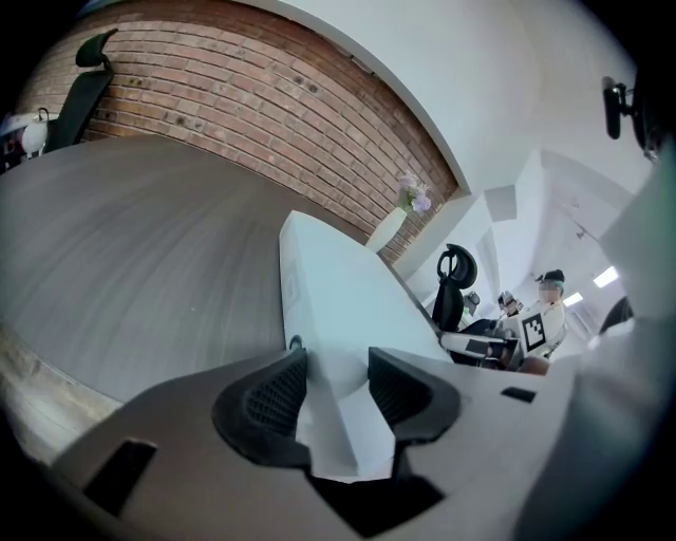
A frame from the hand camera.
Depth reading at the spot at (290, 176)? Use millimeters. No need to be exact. 673 millimetres
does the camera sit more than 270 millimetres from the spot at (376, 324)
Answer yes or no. no
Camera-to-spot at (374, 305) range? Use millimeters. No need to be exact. 153 millimetres
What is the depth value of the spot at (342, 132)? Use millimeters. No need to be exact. 602 millimetres
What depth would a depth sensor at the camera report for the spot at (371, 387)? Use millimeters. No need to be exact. 90 millimetres
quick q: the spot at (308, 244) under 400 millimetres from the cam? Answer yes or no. yes
